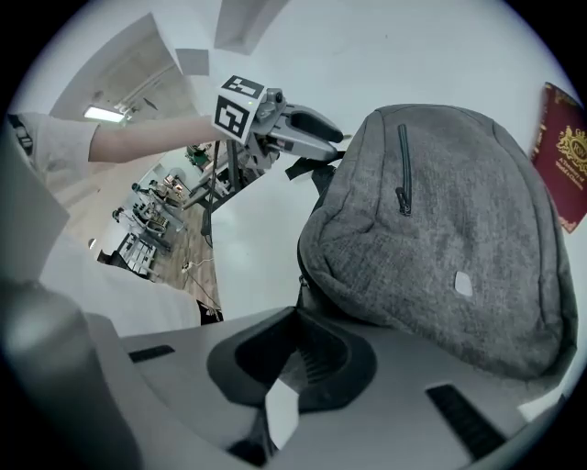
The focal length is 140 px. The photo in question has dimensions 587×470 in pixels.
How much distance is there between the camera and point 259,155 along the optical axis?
20.3 cm

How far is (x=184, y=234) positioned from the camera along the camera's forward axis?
103.51 inches

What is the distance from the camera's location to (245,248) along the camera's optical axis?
0.25m

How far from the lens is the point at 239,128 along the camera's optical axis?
0.16 metres

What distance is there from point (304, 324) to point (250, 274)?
0.448ft

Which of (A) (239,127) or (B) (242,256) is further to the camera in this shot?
(B) (242,256)

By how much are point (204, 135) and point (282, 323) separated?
0.966 ft

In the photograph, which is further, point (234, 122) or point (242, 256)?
point (242, 256)

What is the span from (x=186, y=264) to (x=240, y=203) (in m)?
2.41

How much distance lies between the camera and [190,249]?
2.19 meters

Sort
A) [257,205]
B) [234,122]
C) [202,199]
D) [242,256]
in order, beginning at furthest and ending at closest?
[202,199], [257,205], [242,256], [234,122]

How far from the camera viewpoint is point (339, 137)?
187 millimetres

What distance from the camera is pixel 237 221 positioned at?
318 millimetres

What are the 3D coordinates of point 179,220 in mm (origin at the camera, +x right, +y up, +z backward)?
(-2854, 402, -2825)

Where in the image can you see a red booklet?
(563, 151)

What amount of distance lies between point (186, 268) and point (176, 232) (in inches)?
66.30

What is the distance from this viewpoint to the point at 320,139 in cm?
17.7

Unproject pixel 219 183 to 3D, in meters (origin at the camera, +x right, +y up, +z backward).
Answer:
(-1.385, 0.991, -2.270)
